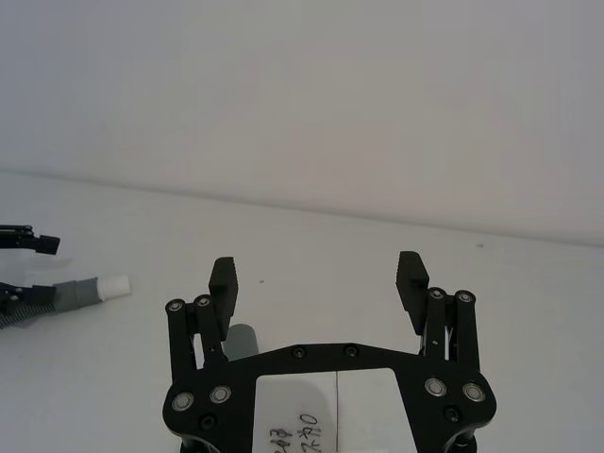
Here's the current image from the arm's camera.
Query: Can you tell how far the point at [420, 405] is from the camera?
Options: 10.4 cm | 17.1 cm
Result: 10.4 cm
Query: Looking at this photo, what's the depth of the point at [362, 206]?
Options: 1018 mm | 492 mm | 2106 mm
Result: 492 mm
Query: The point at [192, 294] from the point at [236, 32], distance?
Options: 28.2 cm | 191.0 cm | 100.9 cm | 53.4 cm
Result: 28.2 cm
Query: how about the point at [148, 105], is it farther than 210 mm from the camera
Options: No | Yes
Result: Yes
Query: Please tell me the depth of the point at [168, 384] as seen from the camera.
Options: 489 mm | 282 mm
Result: 282 mm
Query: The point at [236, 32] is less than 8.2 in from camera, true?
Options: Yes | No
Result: No
